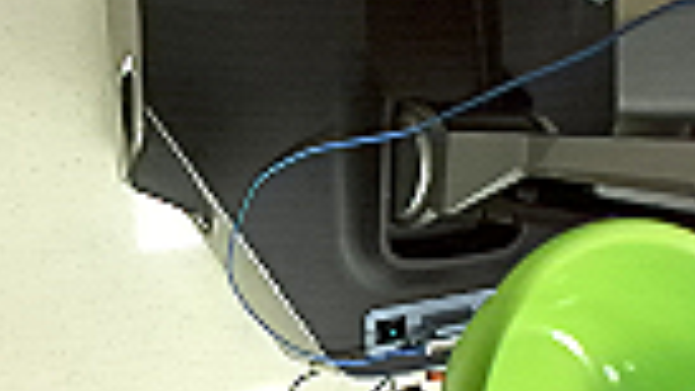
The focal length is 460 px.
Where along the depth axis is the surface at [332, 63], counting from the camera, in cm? Roughly 47.2 centimeters.
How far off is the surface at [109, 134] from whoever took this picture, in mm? It's roughly 680 millimeters from the lens.
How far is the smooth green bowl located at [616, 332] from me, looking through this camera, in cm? 15.6 centimeters, roughly.
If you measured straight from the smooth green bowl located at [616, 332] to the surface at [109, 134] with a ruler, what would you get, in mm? I'd say 699 millimeters.
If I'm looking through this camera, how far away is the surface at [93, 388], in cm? The surface at [93, 388] sits about 71.8 centimeters away.
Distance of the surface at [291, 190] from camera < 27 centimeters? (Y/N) N
